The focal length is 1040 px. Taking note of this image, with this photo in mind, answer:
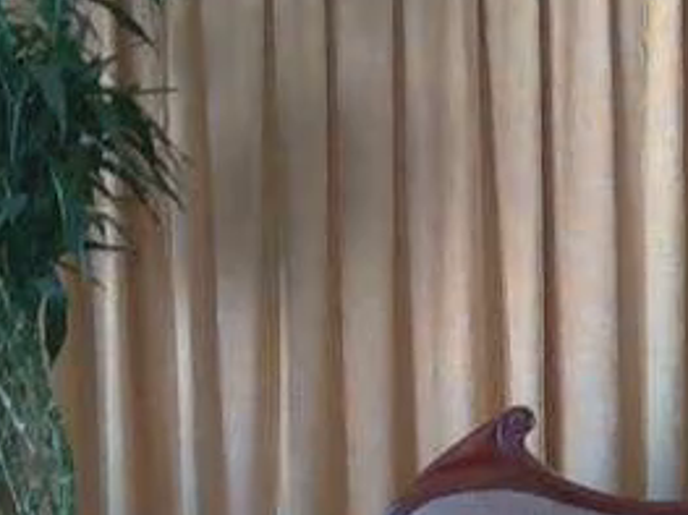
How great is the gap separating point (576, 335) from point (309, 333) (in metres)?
0.67

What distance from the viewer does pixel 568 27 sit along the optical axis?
2554mm

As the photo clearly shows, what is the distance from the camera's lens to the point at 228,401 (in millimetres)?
2648

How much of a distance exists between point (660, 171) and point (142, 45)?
134.0 centimetres

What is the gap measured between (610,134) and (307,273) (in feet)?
2.70

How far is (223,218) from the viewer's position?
267.6cm

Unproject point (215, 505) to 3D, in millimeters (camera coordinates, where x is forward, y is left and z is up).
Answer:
(2625, 329, -642)

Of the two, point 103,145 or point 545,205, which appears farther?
point 545,205

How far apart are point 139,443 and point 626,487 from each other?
1237mm

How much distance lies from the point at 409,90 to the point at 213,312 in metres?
0.75

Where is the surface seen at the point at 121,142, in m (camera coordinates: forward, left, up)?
(2.292, 0.479, 0.244)

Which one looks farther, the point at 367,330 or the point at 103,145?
the point at 367,330

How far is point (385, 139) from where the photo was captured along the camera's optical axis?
2.62 metres

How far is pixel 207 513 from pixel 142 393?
1.163 feet

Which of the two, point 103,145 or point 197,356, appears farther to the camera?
point 197,356

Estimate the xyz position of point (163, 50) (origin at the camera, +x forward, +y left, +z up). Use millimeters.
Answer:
(2725, 459, 523)

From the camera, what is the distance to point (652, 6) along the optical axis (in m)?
2.52

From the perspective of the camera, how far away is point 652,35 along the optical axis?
2.52m

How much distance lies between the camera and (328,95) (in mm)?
2652

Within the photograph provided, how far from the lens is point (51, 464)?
204.9 cm

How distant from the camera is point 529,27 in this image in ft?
8.43
